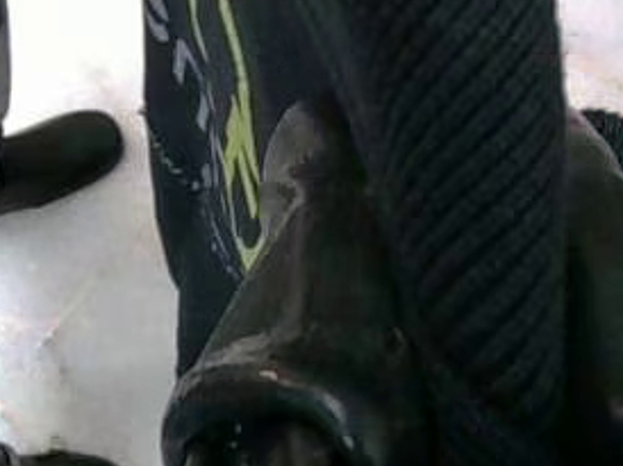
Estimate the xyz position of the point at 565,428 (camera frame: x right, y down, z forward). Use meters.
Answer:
(0.016, 0.012, 0.059)

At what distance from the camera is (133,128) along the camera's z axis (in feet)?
2.70

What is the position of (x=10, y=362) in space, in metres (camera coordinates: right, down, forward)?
(-0.242, 0.102, 0.778)

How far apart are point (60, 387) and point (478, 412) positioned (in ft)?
2.48

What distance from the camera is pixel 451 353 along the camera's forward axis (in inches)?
2.32

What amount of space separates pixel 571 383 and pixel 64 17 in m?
0.85

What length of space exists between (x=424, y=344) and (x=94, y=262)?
30.08 inches

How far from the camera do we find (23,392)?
77.3 cm

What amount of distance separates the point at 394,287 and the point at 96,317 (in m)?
0.75

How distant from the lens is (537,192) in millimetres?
59

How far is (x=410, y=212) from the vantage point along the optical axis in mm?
60

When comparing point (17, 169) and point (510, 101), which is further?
point (17, 169)

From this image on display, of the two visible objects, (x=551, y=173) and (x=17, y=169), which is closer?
(x=551, y=173)

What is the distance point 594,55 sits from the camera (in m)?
0.87

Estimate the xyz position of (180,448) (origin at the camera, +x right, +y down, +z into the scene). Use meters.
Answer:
(-0.008, 0.013, 0.059)

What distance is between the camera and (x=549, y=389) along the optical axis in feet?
0.19

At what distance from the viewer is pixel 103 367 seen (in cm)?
78.1

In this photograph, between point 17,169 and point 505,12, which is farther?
point 17,169

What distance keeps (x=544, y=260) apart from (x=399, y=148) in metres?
0.01

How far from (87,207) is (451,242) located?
2.548 ft

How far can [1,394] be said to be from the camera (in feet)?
2.54
